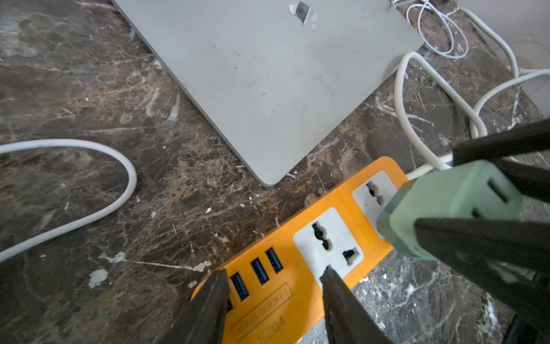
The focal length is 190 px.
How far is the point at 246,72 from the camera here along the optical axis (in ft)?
0.531

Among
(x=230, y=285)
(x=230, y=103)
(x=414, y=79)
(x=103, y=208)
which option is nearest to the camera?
(x=230, y=285)

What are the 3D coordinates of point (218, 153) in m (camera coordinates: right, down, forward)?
(-0.042, -0.013, 0.150)

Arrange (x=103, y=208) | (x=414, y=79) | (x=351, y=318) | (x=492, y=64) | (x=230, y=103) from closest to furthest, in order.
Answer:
(x=351, y=318), (x=103, y=208), (x=230, y=103), (x=414, y=79), (x=492, y=64)

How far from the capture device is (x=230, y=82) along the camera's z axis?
6.11 inches

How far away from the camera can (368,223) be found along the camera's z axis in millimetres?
126

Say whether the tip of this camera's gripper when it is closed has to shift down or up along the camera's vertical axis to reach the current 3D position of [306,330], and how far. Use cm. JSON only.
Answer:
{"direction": "down", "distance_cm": 2.8}

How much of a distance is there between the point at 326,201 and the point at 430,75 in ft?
0.876

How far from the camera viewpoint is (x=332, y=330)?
0.269 feet

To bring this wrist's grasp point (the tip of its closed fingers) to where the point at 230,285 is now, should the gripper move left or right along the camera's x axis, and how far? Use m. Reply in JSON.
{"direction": "left", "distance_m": 0.021}

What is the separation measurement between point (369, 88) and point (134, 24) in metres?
0.215

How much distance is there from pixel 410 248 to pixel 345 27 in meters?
0.224

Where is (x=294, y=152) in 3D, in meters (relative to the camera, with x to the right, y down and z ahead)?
(0.017, -0.014, 0.153)

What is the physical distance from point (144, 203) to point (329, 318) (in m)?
0.124

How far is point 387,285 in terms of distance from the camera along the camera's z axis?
0.158 m

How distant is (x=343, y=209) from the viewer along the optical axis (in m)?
0.125

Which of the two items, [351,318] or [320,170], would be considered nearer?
[351,318]

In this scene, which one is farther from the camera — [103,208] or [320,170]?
[320,170]

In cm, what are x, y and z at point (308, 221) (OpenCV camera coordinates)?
(2.2, 2.9, 11.8)

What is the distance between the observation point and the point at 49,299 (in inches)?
4.00

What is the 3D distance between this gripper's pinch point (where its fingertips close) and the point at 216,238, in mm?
54

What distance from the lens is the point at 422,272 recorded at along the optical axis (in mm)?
171

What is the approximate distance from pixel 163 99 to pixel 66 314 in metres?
0.135

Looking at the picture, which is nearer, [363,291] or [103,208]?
[103,208]

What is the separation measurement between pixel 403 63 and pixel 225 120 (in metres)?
0.216

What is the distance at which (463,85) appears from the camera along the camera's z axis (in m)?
0.281

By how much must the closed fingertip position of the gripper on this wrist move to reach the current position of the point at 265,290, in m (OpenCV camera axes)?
(-0.004, 0.008, 0.006)
